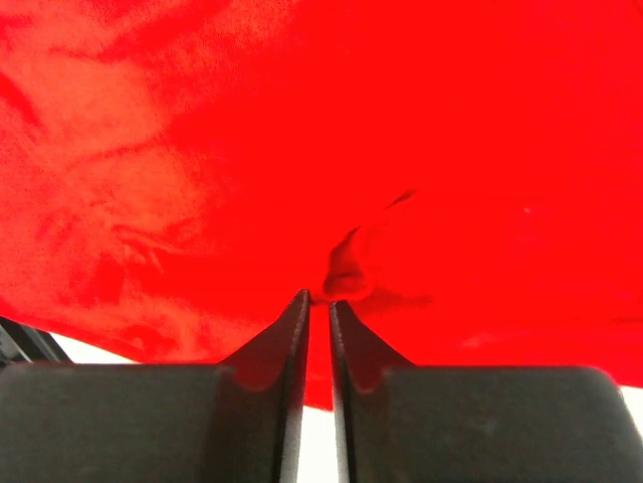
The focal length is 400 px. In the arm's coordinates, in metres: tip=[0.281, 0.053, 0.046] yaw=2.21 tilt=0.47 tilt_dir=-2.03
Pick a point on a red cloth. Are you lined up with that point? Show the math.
Red cloth: at (208, 156)
Going straight down, the gripper lands at: (333, 262)
Gap right in the picture: about -0.056 m
Gap up in the picture: about 0.042 m
Picture right, in the arm's axes = (cos(yaw), sin(yaw)) = (cos(2.21), sin(2.21)) = (-0.597, 0.803)
Picture up, in the arm's axes = (-sin(yaw), cos(yaw)) = (-0.803, -0.597)
Move = gap right * picture right + gap up * picture up = -0.056 * (-0.597, 0.803) + 0.042 * (-0.803, -0.597) = (0.000, -0.070) m
Target = tip + move = (0.281, 0.053) + (0.000, -0.070) = (0.281, -0.017) m
Length of the move = sqrt(0.000^2 + (-0.070)^2) = 0.070 m
Lined up (within 0.02 m)? 0.070 >= 0.02, so no
